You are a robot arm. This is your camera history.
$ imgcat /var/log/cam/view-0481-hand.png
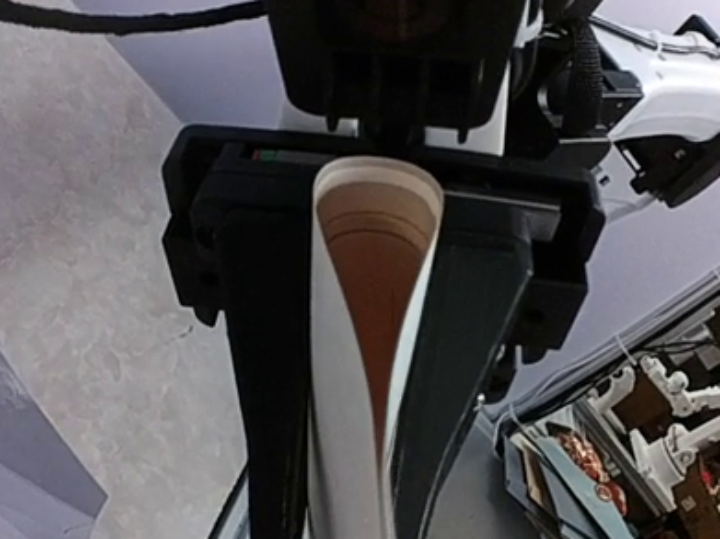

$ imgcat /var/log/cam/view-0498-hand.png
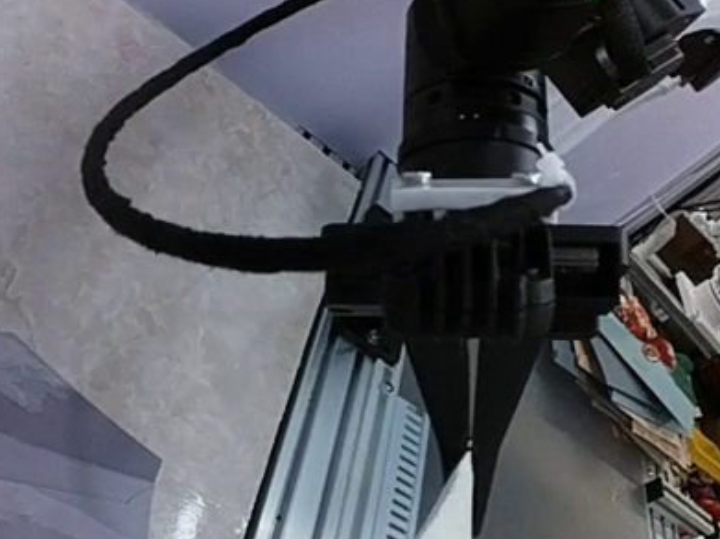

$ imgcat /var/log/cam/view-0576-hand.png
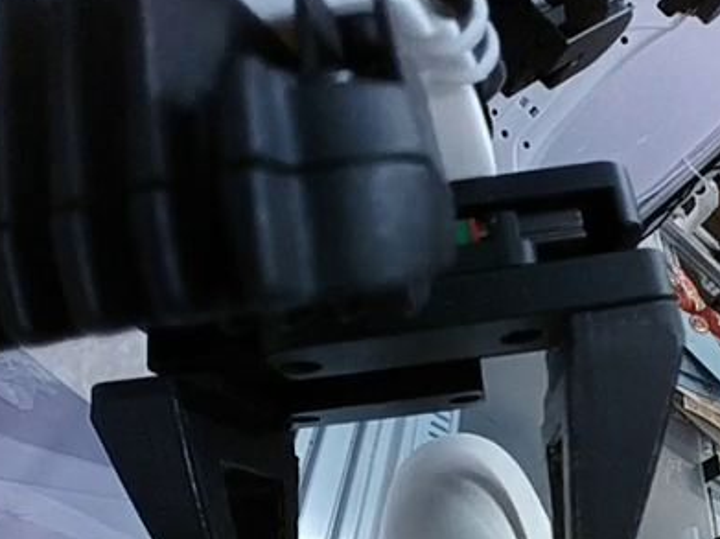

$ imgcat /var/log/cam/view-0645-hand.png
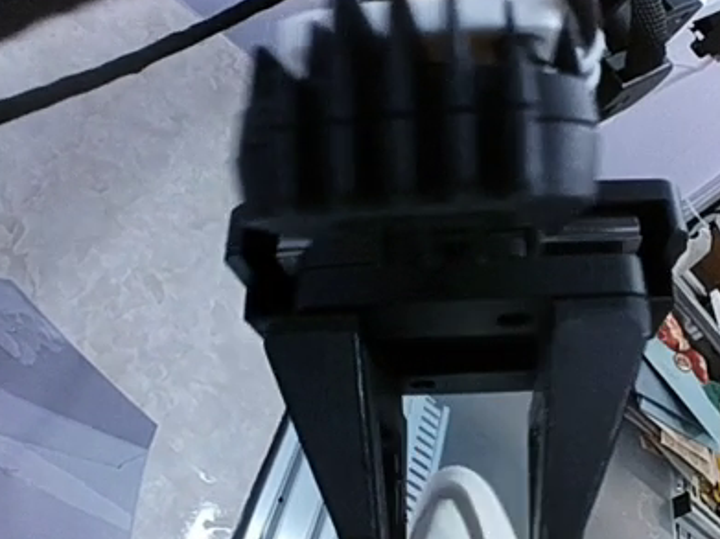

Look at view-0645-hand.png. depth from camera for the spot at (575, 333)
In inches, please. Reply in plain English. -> The camera sees the spot at (575, 333) at a depth of 4.6 inches.
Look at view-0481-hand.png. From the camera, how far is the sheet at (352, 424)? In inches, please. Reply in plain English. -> The photo places the sheet at (352, 424) at a depth of 3.8 inches.
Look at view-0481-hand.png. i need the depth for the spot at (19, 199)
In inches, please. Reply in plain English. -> The photo places the spot at (19, 199) at a depth of 17.4 inches.
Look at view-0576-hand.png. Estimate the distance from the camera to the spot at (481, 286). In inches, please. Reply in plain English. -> The spot at (481, 286) is at a depth of 3.8 inches.
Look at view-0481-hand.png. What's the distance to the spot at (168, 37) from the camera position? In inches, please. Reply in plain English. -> In camera coordinates, the spot at (168, 37) has a depth of 28.6 inches.
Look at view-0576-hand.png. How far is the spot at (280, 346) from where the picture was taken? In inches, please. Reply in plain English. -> In camera coordinates, the spot at (280, 346) has a depth of 4.1 inches.
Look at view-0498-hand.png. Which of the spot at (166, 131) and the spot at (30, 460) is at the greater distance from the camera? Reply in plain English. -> Out of the spot at (166, 131) and the spot at (30, 460), the one further from the camera is the spot at (166, 131).
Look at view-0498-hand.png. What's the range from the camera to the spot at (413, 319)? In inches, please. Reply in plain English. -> Seen from the camera, the spot at (413, 319) lies at a depth of 7.8 inches.
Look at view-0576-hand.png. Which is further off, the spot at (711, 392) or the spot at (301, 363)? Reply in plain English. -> From the camera's viewpoint, the farther of the spot at (711, 392) and the spot at (301, 363) is the spot at (711, 392).
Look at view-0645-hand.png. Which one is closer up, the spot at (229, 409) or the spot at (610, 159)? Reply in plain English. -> Between the spot at (610, 159) and the spot at (229, 409), the nearer to the camera turns out to be the spot at (229, 409).
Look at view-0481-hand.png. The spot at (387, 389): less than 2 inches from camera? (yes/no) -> no
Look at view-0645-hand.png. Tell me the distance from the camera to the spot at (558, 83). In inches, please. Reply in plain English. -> The distance between the lens and the spot at (558, 83) is 3.3 inches.
